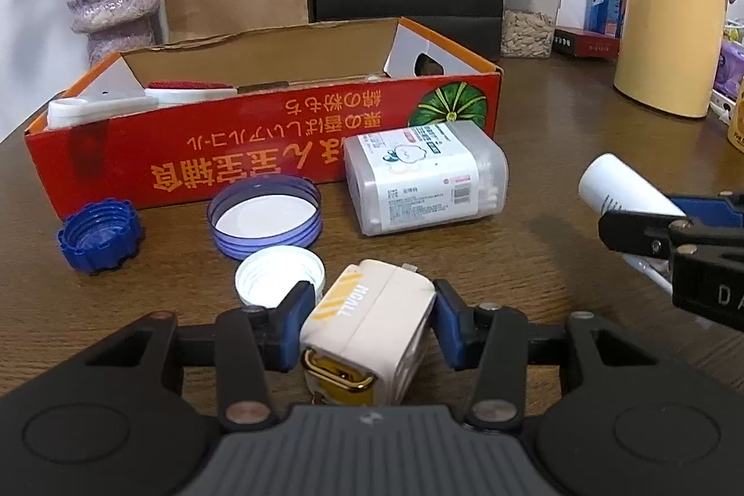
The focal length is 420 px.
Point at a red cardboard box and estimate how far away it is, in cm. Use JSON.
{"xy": [335, 87], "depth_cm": 24.5}
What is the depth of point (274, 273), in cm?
18.6
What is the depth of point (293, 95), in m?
0.241
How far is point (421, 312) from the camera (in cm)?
12.7
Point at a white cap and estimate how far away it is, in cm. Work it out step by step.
Pixel: (266, 276)
Opposite edges: (235, 281), (324, 271)
Span in the image = √((324 − 235)² + (281 − 271)²) = 90 px
Actual span ≈ 4.2 cm
Distance from the camera = focal length × actual span / span in the image = 420 × 4.2 / 90 = 19.6 cm
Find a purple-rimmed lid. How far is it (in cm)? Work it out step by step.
Pixel: (269, 209)
Opposite edges: (209, 225), (320, 204)
Span in the image = √((320 − 209)² + (225 − 204)²) = 113 px
Actual span ≈ 6.7 cm
Distance from the camera = focal length × actual span / span in the image = 420 × 6.7 / 113 = 24.9 cm
